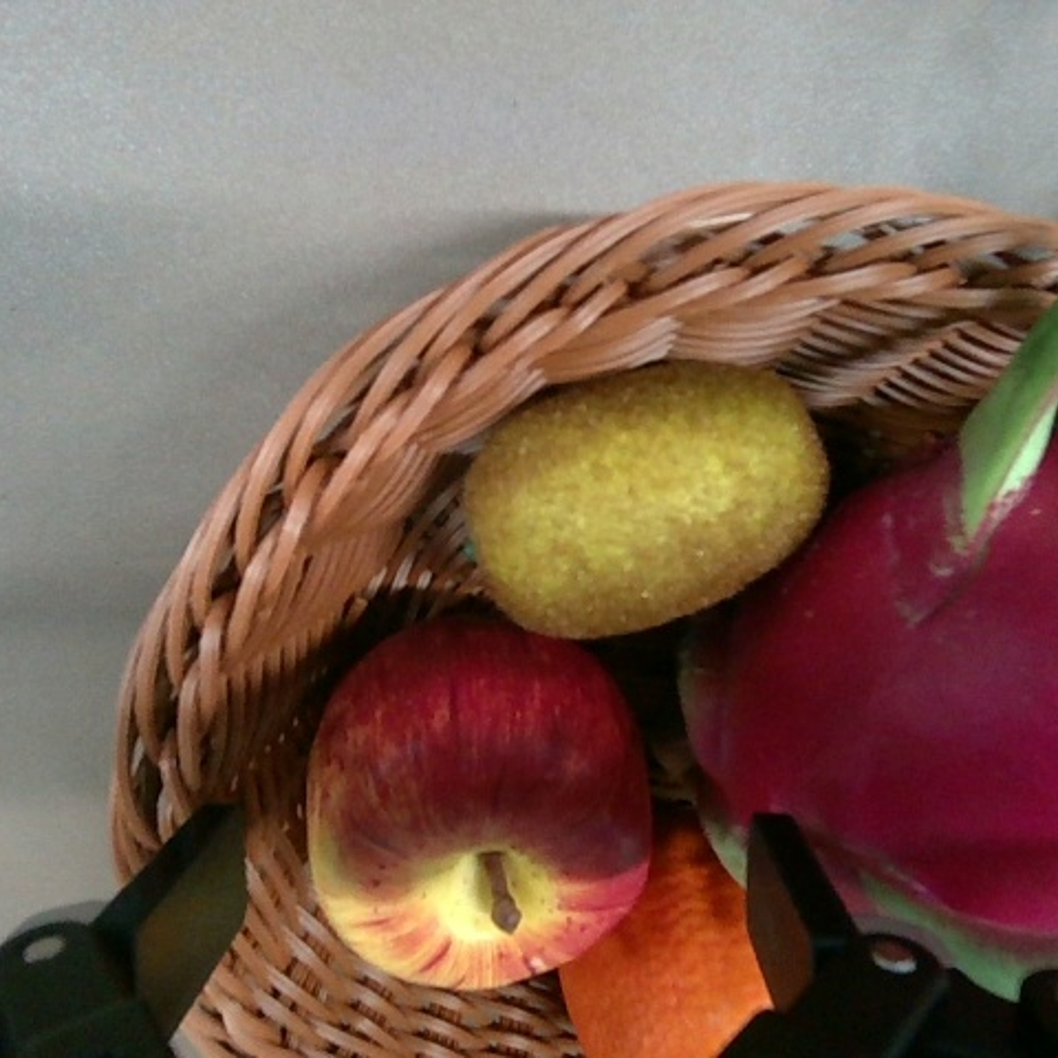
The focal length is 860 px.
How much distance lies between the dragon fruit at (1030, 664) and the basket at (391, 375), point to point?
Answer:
103 millimeters
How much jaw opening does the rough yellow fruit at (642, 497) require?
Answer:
44 millimeters
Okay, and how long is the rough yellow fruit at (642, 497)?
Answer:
64 millimeters
